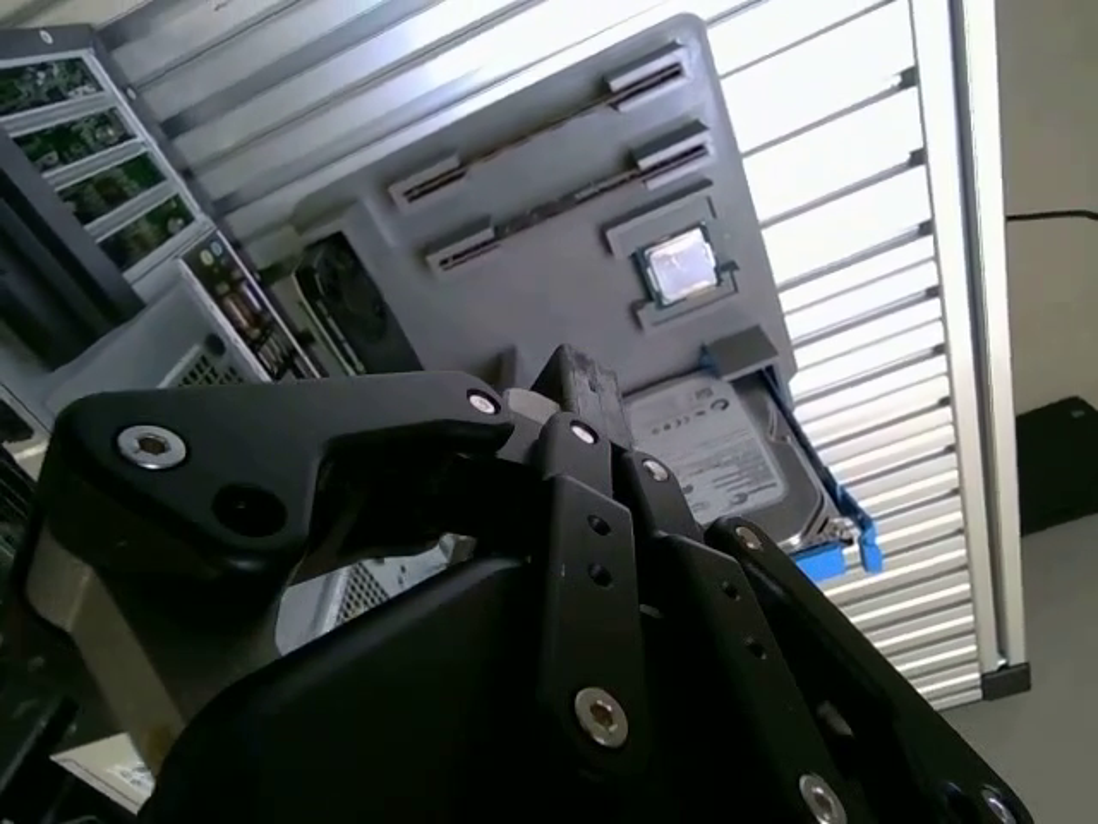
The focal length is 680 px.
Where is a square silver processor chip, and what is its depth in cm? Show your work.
Pixel: (681, 268)
Edge pixels: (652, 281), (713, 253)
Size in the image = √((713 - 652)² + (281 - 253)²) = 67 px
Real size ≈ 3.3 cm
Distance = focal length × real size / size in the image = 680 × 3.3 / 67 = 33.5 cm
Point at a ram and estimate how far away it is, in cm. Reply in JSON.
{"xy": [558, 206], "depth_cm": 33.5}
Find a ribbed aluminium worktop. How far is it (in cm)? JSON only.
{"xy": [858, 191], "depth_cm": 34.8}
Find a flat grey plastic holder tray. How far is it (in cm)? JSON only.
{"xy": [567, 309], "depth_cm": 36.8}
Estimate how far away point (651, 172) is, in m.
0.319
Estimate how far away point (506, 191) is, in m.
0.332
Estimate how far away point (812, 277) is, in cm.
37.2
